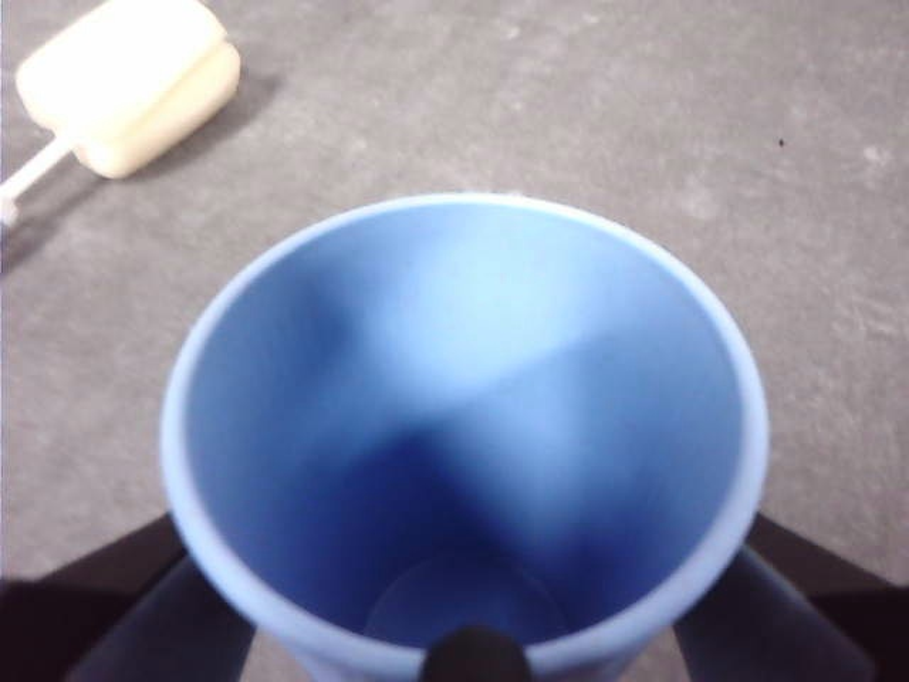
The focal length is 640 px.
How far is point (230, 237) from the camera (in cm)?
25.2
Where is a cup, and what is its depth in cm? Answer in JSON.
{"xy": [470, 426], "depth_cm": 13.5}
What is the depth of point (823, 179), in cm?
26.7
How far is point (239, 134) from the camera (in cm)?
28.7
